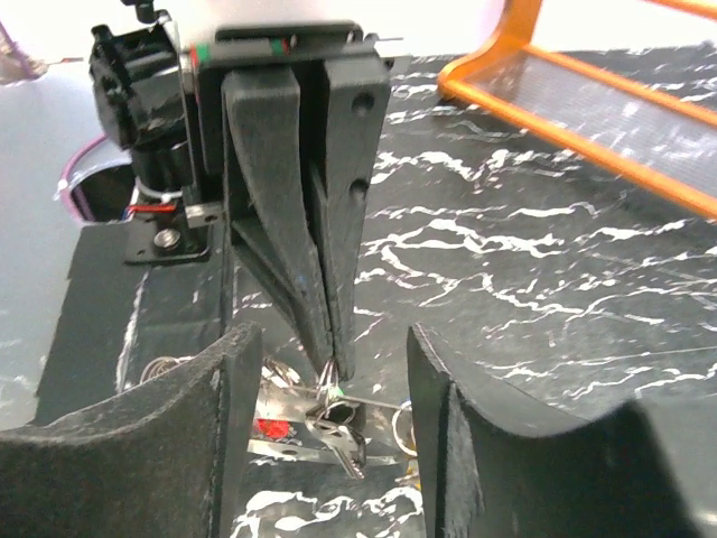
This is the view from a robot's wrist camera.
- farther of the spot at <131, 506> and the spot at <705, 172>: the spot at <705, 172>
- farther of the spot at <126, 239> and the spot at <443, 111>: the spot at <443, 111>
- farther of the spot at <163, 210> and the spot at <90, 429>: the spot at <163, 210>
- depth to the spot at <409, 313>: 373 millimetres
